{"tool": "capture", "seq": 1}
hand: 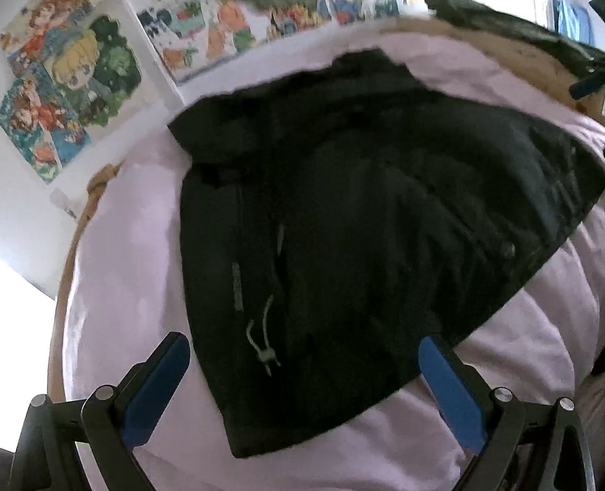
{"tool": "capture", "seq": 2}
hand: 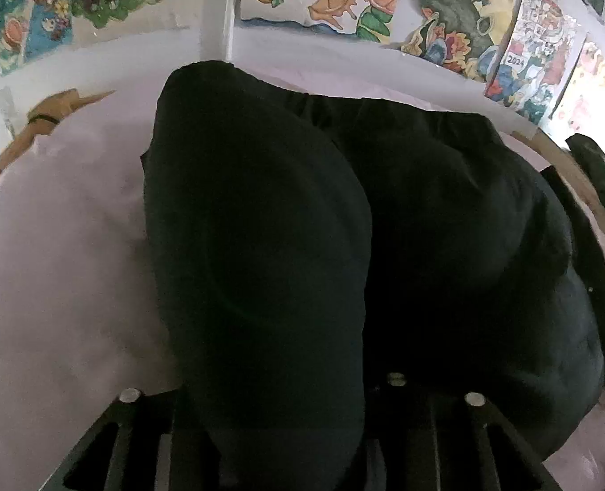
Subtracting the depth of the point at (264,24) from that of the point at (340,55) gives 6 centimetres.
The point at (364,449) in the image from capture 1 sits 13 centimetres from the camera.
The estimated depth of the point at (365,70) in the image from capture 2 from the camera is 42 centimetres.
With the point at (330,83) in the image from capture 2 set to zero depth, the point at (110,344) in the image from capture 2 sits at -25 centimetres.
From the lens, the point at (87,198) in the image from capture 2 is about 14 centimetres away.
